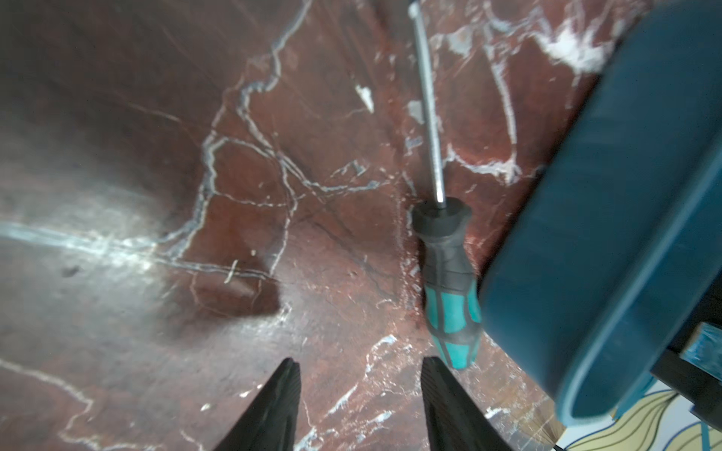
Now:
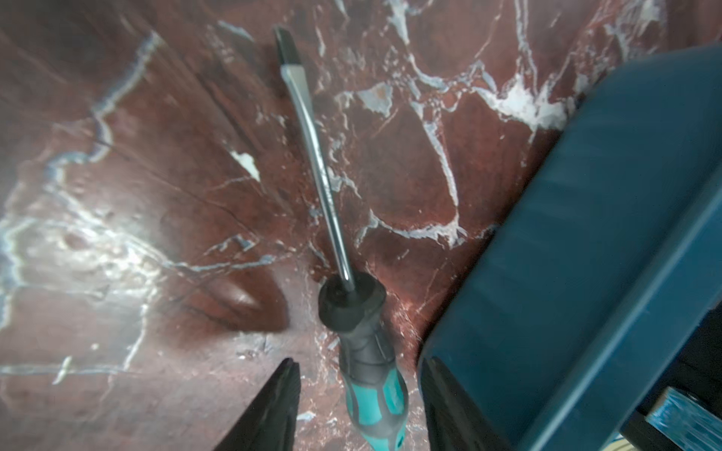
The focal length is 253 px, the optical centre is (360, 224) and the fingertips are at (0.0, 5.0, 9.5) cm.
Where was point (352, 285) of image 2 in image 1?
[443, 203]
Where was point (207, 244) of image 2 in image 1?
[333, 167]
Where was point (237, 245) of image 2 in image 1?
[353, 170]
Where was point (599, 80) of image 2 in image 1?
[634, 25]
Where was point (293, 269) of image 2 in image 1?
[390, 195]
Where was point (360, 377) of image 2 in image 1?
[449, 285]
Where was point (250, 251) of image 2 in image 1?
[361, 176]
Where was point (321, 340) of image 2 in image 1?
[405, 266]
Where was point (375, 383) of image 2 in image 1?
[461, 290]
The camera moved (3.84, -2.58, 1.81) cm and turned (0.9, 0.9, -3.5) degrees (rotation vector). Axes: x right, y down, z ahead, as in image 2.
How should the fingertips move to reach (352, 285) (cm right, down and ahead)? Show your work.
In image 1: (443, 203)
Lens distortion: small
Without the rotation = (443, 203) rotated by (-0.9, -0.9, 3.5) degrees = (440, 212)
Shift in x = 440 - 352 = 88 px
Pixels from centre = 440 - 360 = 80 px
Depth = (focal length * move right - pixels from centre * move ahead) / shift = (253 * 3.84 - 80 * 1.81) / 88 = (971.52 - 144.8) / 88 = 826.72 / 88 = 9.4 cm
Right of the camera: about -0.3 cm
Down from the camera: about 2.1 cm
Offset = (right, down, depth) - fingertips = (-0.3, 2.1, 9.4) - (0.0, 5.0, 9.5) = (-0.3, -2.9, -0.1) cm
Is that point where the fingertips would close? no
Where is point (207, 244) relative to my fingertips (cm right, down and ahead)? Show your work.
In image 1: (333, 167)
Lens distortion: small
Without the rotation = (333, 167) rotated by (-0.9, -0.9, 3.5) degrees = (332, 169)
Shift in x = 332 - 207 = 125 px
Pixels from centre = 332 - 360 = -28 px
Depth = (focal length * move right - pixels from centre * move ahead) / shift = (253 * 3.84 - (-28) * 1.81) / 125 = (971.52 - (-50.68)) / 125 = 1022.2 / 125 = 8.2 cm
Right of the camera = (x - centre x) * depth / focal length = (207 - 360) * 8.2 / 253 = -5.0 cm
Down from the camera = (y - centre y) * depth / focal length = (244 - 224) * 8.2 / 253 = 0.6 cm
Offset = (right, down, depth) - fingertips = (-5.0, 0.6, 8.2) - (0.0, 5.0, 9.5) = (-5.0, -4.4, -1.3) cm
Is that point where the fingertips would close? no
